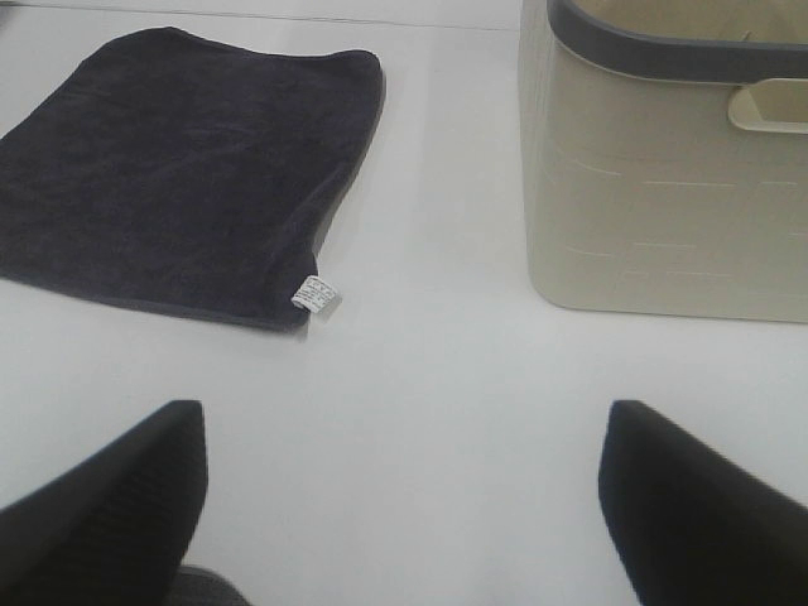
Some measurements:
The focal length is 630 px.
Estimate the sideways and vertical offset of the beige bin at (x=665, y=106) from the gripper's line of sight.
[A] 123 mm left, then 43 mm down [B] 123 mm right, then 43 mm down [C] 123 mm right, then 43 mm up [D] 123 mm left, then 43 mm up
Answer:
[C] 123 mm right, then 43 mm up
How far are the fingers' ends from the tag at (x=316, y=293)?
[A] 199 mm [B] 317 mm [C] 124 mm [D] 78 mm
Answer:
[B] 317 mm
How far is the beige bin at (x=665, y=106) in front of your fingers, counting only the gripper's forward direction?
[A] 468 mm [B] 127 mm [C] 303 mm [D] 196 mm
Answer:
[D] 196 mm
